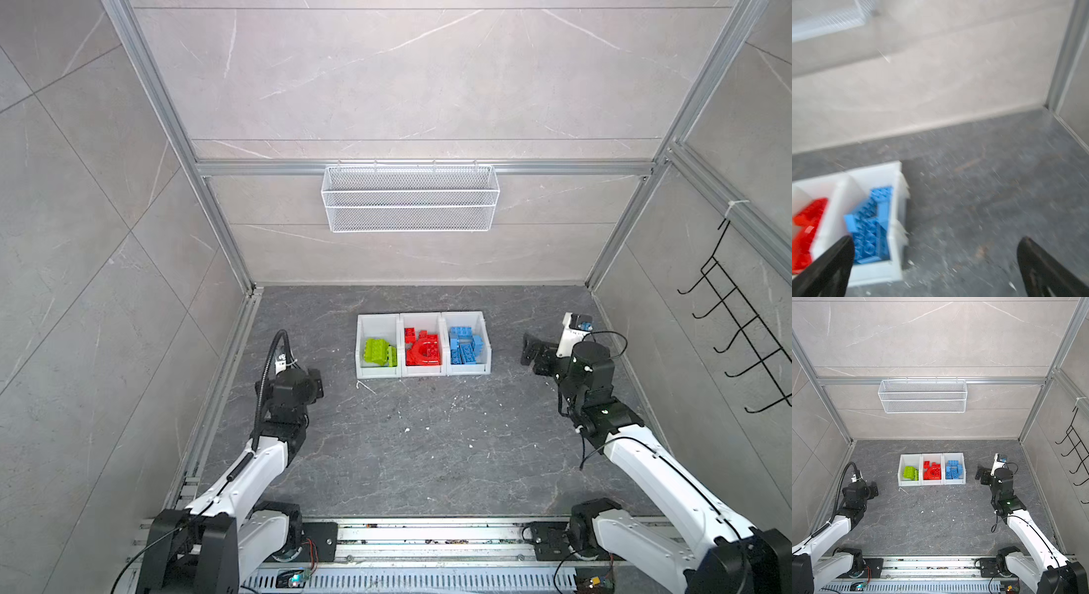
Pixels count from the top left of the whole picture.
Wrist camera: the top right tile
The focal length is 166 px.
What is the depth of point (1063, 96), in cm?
47.4
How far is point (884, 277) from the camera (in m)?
0.248
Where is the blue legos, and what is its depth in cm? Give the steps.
Position in the image: (874, 225)
Opposite edges: (865, 263), (868, 197)
Span in the image = √((868 - 865)² + (263 - 197)²) = 66 px
Physical span ≈ 11.1 cm
Distance = focal length · physical span / span in the image = 166 · 11.1 / 66 = 27.9 cm
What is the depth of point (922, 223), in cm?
32.7
